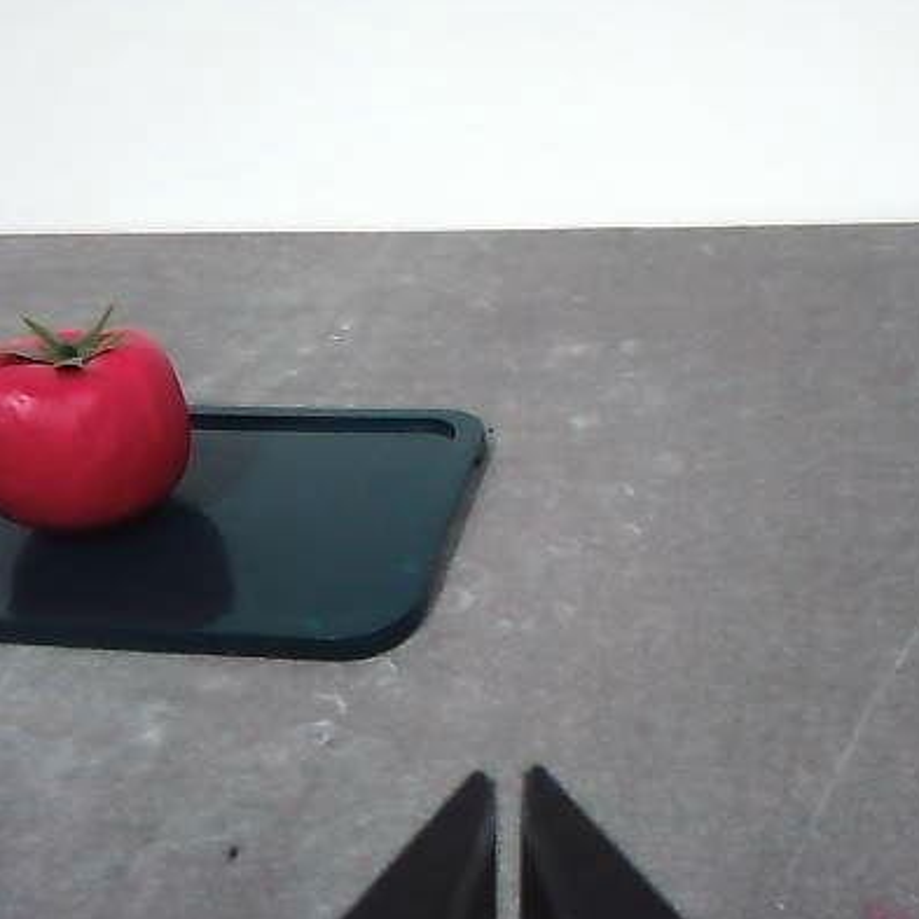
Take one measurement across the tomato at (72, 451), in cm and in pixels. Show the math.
True size: about 7.1 cm
Opposite edges: (59, 334), (81, 529)
Size in pixels = sqrt((81 - 59)^2 + (529 - 334)^2) = 196 px
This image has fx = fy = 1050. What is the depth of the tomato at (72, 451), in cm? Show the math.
Distance = focal length * true size / size in pixels = 1050 * 7.1 / 196 = 38.0 cm
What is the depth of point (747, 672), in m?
0.315
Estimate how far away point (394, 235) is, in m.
0.702
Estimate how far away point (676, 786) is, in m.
0.278
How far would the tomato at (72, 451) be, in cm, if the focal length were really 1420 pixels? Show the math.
Distance = focal length * true size / size in pixels = 1420 * 7.1 / 196 = 51.4 cm
